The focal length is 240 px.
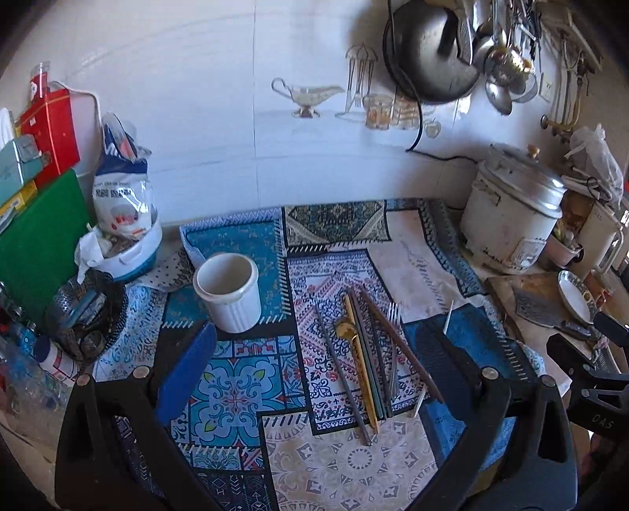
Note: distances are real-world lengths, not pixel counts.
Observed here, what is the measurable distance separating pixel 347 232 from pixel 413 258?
0.159 m

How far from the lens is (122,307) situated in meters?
0.290

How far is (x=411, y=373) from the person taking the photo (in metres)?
0.299

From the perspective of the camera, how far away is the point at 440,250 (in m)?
0.517

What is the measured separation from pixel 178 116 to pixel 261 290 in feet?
1.177

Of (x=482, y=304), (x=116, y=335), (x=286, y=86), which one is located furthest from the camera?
(x=482, y=304)

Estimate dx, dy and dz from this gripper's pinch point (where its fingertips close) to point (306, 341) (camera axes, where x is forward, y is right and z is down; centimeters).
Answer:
(20.6, -1.2, 9.5)

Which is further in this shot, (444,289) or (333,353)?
(444,289)

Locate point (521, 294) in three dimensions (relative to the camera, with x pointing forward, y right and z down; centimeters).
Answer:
(38.4, 45.5, 9.2)

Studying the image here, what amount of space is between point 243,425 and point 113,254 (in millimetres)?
379

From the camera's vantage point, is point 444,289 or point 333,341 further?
point 444,289

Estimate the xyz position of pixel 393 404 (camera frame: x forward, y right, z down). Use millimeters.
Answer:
(264, 104, 201)

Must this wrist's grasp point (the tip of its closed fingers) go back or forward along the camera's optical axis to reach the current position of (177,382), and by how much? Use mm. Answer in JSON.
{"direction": "back", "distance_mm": 60}

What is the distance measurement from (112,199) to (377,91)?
20.52 inches

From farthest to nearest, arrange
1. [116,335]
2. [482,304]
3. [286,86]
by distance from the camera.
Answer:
[482,304], [286,86], [116,335]

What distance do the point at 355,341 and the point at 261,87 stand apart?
447 millimetres

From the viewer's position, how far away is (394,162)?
485 millimetres

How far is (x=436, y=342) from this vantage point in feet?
0.276

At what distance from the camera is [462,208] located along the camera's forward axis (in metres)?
0.589

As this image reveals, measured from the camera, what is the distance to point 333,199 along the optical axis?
52.2 cm

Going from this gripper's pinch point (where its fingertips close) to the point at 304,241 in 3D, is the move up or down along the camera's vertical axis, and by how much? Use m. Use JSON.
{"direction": "up", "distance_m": 0.060}

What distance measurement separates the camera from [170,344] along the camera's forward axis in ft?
1.007

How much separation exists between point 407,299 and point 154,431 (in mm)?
417

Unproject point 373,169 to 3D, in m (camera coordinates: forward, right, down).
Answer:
(0.489, 0.126, -0.181)

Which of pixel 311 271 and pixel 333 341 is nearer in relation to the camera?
pixel 333 341

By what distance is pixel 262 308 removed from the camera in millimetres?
378

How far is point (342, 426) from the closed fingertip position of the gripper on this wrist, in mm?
216
